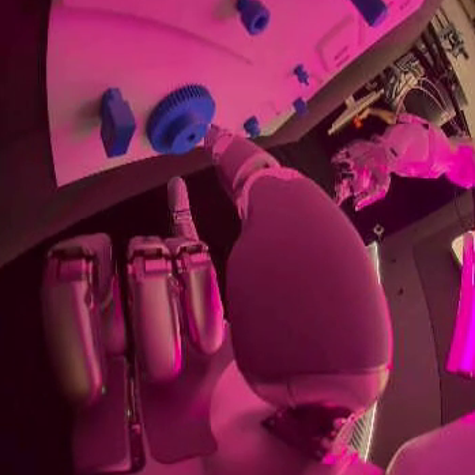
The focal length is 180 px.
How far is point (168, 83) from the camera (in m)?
0.108
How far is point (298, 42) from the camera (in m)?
0.139
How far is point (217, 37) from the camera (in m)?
0.088
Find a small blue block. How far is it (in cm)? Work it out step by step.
Location: (116, 120)
Endpoints: (115, 88), (119, 155)
Span in the image = √((119 - 115)² + (155 - 88)²) = 67 px
Actual span ≈ 3.1 cm
Depth = focal length · actual span / span in the image = 180 · 3.1 / 67 = 8.3 cm
